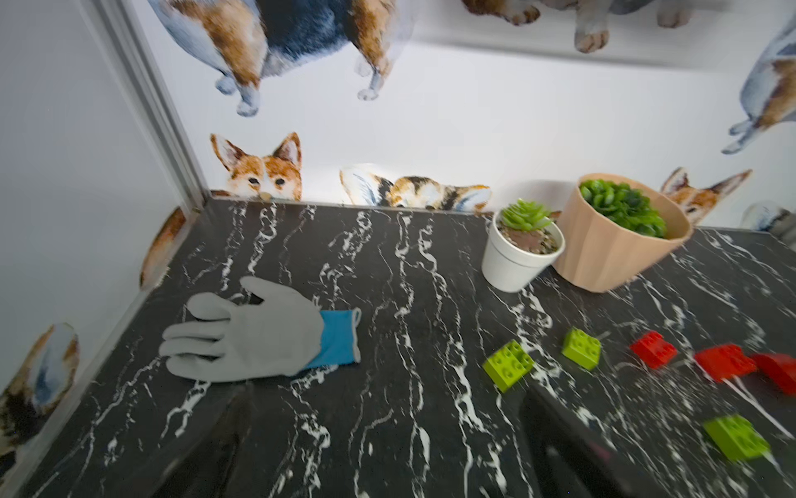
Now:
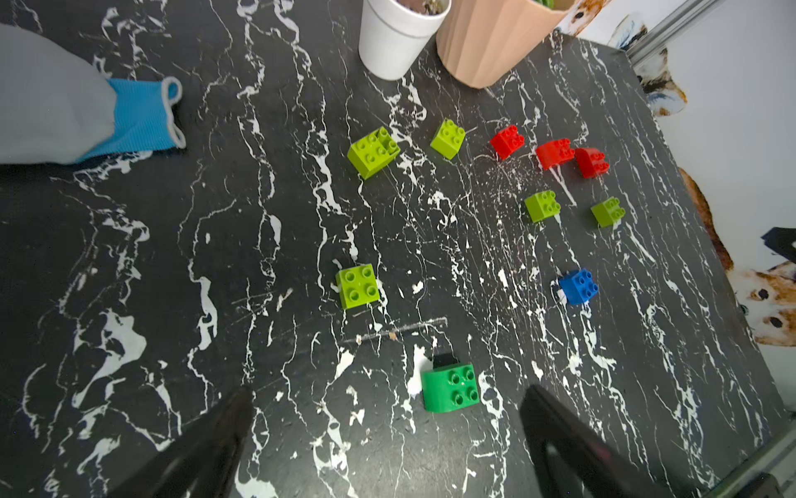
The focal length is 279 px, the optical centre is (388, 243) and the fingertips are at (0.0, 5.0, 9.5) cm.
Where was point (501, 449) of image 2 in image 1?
out of view
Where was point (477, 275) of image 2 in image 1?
out of view
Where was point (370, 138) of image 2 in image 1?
[504, 352]
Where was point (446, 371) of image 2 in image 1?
out of view
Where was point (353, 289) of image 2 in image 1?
out of view
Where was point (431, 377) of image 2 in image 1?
out of view
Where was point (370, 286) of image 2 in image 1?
out of view
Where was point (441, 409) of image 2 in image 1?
out of view
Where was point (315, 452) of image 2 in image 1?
out of view
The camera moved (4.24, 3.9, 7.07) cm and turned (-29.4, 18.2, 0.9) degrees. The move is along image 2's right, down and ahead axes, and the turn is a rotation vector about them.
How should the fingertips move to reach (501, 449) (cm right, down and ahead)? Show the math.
In image 1: out of view, so can't triangulate
Estimated depth ≈ 27.1 cm
Right of the camera ≈ 11.1 cm
Down from the camera ≈ 18.8 cm
Offset = (right, down, depth) - fingertips = (11.1, 18.8, 27.1) - (0.0, 5.0, 9.5) = (11.1, 13.8, 17.6) cm
If I closed now, would that point be between the fingertips? no
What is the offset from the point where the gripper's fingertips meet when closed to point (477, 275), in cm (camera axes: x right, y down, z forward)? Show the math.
In image 1: out of view, so can't triangulate
Estimated depth ≈ 31.8 cm
Right of the camera ≈ 10.1 cm
Down from the camera ≈ 3.4 cm
Offset = (right, down, depth) - fingertips = (10.1, 3.4, 31.8) - (0.0, 5.0, 9.5) = (10.1, -1.6, 22.3) cm
If I closed now, would that point be between the fingertips? no
